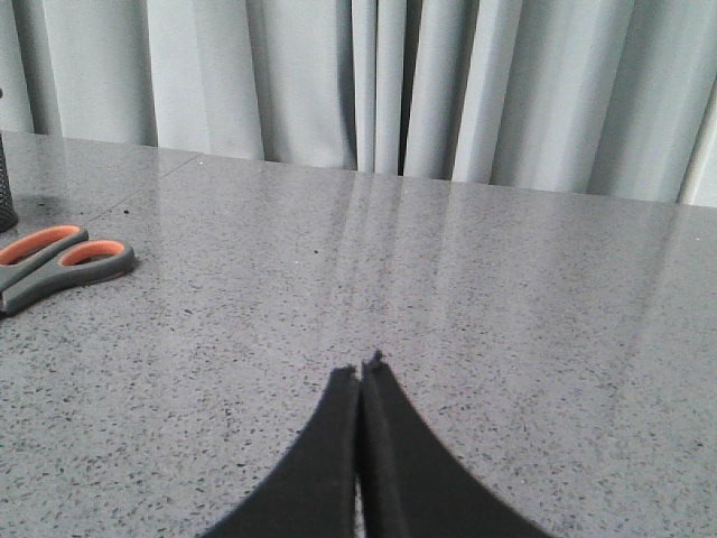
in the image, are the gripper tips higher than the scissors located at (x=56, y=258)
No.
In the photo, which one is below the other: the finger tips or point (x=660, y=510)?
Point (x=660, y=510).
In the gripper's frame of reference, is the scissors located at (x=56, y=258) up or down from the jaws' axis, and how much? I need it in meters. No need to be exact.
Down: 0.05 meters.
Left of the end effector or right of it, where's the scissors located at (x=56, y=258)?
Left.
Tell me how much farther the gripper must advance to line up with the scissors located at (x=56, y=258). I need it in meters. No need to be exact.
0.23 meters.
